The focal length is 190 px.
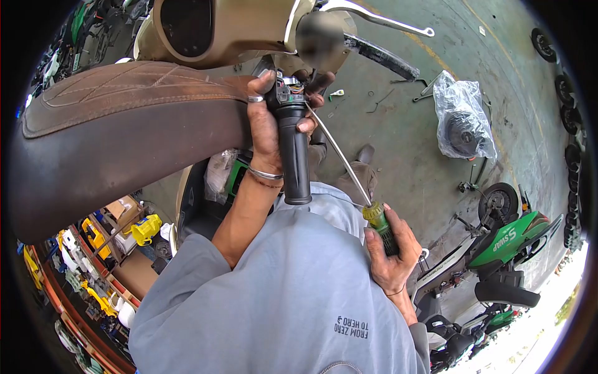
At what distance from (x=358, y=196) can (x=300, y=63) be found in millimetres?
541

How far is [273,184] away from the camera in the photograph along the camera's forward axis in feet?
0.861

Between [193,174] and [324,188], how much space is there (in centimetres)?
56.9

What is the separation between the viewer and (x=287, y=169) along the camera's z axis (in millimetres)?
224

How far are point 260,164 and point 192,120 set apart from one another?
4.52 inches

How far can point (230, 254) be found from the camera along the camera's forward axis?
12.54 inches

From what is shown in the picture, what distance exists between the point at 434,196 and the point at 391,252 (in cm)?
143.6

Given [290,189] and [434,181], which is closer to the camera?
[290,189]

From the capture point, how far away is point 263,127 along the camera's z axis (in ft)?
0.679

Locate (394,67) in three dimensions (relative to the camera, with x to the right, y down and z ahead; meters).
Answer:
(0.112, -0.153, 0.171)

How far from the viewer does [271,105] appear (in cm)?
20.0

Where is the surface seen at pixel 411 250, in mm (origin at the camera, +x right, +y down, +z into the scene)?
(148, 76, 219)

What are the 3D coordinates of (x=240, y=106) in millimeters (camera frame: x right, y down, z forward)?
(-76, -110, 214)

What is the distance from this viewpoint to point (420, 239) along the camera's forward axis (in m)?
1.508

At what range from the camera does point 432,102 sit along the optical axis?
93.5 centimetres

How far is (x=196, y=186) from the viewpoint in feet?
2.446

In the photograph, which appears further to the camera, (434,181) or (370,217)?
(434,181)

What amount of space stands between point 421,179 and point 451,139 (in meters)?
0.395

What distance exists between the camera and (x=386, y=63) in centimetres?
17.2

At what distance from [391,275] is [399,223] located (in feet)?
0.255
